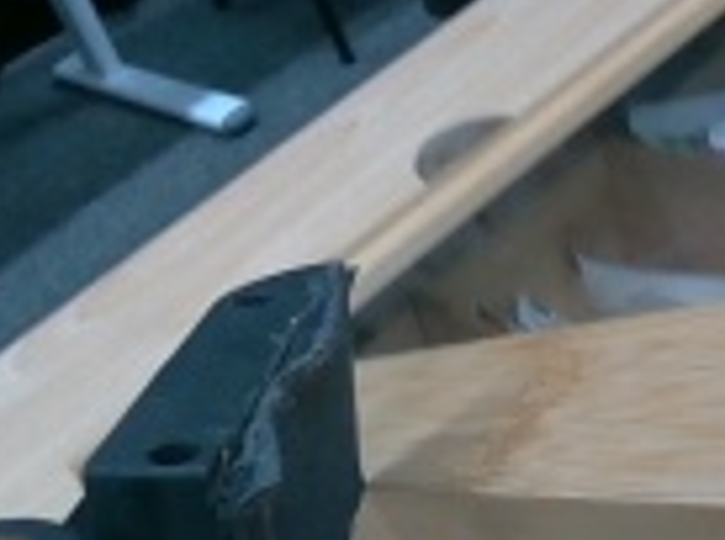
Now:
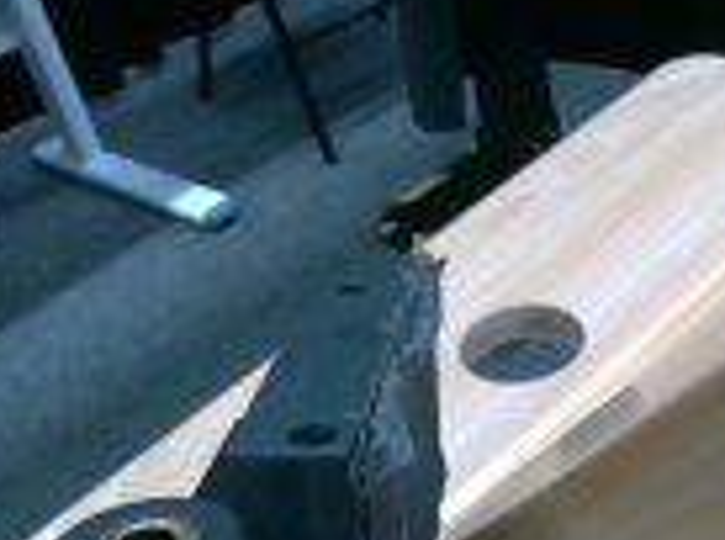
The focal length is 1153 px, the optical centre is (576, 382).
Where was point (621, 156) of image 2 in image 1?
out of view
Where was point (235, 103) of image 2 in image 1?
[250, 10]
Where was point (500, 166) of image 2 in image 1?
hidden
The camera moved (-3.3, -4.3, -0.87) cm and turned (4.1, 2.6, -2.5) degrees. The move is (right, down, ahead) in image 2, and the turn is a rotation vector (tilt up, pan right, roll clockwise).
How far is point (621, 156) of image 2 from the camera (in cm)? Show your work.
Match in image 1: out of view, so can't triangulate
Estimated depth ≈ 55.7 cm
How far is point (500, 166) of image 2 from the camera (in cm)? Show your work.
Match in image 1: hidden, so can't triangulate
Estimated depth ≈ 166.7 cm
